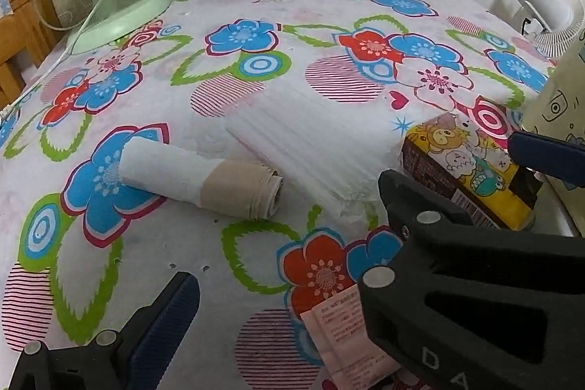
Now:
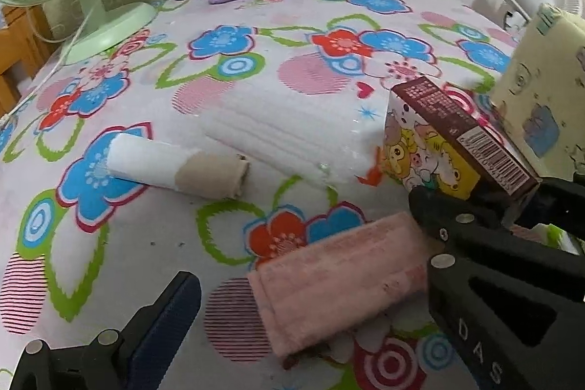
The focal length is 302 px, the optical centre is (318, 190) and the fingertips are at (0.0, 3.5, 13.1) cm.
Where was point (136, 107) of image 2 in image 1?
[149, 105]
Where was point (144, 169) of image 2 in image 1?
[161, 179]
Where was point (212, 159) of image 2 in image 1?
[240, 171]
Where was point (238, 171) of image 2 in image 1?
[269, 188]
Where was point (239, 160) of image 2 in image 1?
[270, 174]
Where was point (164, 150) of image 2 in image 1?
[182, 157]
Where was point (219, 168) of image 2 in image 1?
[247, 182]
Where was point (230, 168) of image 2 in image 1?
[261, 183]
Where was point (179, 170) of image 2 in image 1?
[201, 182]
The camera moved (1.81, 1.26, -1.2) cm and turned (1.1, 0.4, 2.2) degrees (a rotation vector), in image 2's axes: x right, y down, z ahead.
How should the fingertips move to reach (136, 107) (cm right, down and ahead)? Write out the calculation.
In image 1: (149, 105)
Lens distortion: too large to triangulate
Depth by eye ≈ 20.8 cm
Right of the camera ≈ -15.0 cm
Down from the camera ≈ -6.9 cm
From the fingertips = (right, down, depth) − fingertips = (-15.0, -6.9, 20.8) − (0.0, 3.5, 13.1) = (-15.0, -10.4, 7.7) cm
Would closing now pinch that exact spot? no
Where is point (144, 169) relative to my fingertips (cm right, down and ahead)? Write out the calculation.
In image 1: (161, 179)
Lens distortion: too large to triangulate
Depth by eye ≈ 15.1 cm
Right of the camera ≈ -9.9 cm
Down from the camera ≈ -1.2 cm
From the fingertips = (right, down, depth) − fingertips = (-9.9, -1.2, 15.1) − (0.0, 3.5, 13.1) = (-9.9, -4.7, 2.0) cm
Would closing now pinch that exact spot? no
